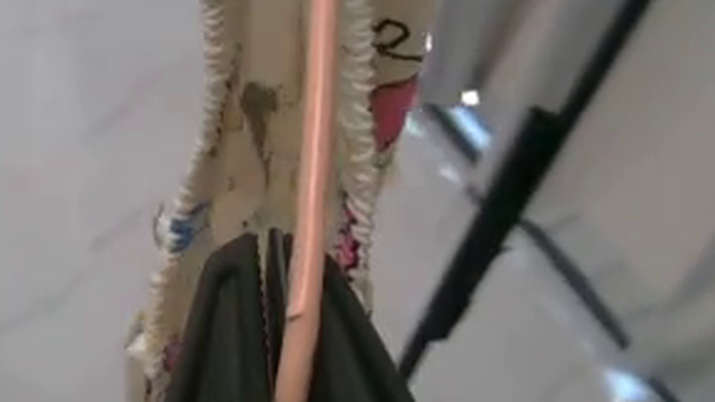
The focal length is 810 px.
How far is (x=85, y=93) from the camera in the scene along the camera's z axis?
73.51 inches

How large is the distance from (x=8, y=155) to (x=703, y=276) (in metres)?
1.366

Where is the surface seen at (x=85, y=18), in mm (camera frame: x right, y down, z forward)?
(-734, -497, 2134)

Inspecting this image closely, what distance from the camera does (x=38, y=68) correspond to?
189.3 cm

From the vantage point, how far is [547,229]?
1910 millimetres

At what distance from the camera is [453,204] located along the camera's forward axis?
1956mm

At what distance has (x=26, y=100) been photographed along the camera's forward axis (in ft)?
5.819

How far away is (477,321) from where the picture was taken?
1679 mm

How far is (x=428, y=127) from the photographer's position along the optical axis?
7.160 ft

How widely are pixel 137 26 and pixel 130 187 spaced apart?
69.8 cm

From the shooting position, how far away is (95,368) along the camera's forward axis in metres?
1.274

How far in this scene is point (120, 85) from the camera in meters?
1.936

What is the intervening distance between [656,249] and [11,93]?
1.412 meters

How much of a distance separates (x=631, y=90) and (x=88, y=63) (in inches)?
48.16

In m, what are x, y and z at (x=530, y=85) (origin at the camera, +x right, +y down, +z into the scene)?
(0.351, -0.239, 1.833)

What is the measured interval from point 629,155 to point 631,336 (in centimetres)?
36.0

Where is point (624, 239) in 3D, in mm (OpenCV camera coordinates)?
(525, 83, 1755)
